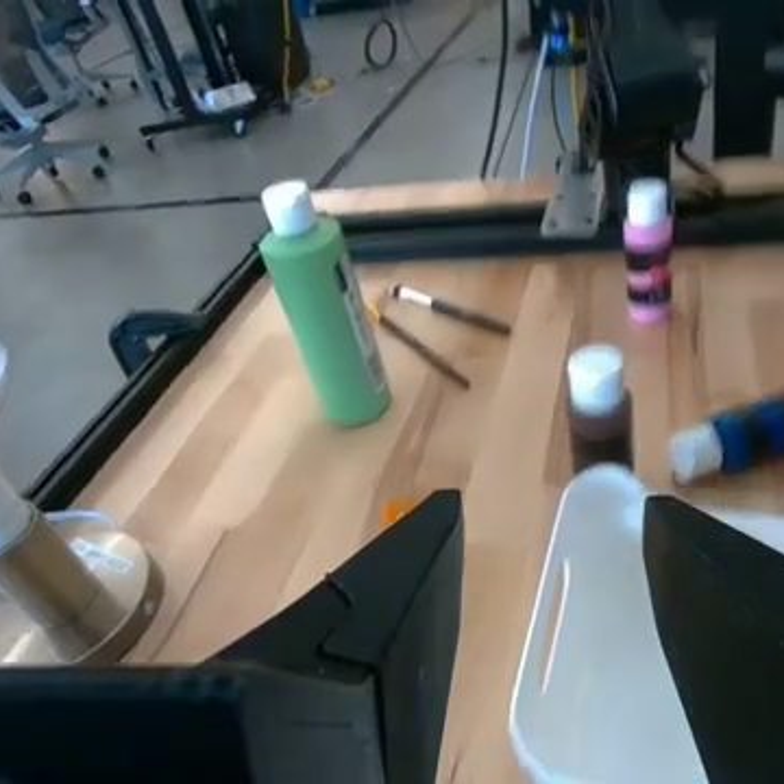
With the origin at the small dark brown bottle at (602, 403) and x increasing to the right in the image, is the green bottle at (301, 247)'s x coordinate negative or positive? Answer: negative
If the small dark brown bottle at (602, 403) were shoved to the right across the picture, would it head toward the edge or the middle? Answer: the edge
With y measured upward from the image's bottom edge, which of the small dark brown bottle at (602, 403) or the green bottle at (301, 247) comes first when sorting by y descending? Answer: the green bottle
